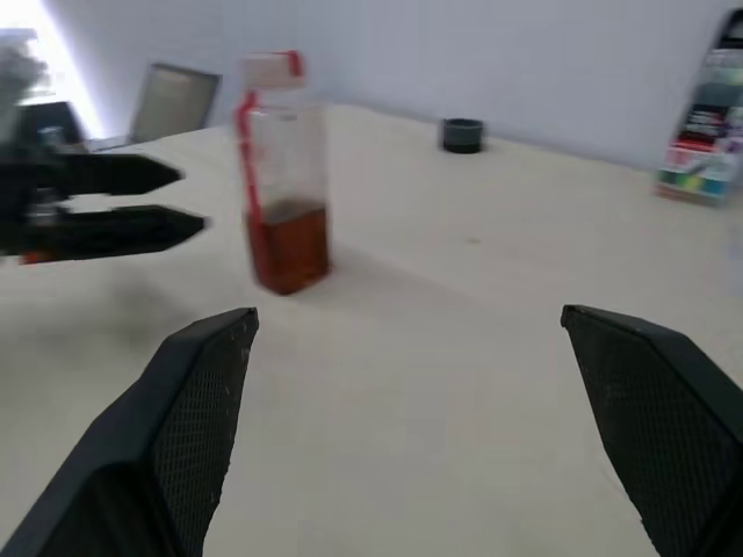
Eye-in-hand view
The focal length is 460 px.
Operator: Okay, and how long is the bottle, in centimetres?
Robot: 17.2 cm.
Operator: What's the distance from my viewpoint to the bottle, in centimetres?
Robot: 30.7 cm.
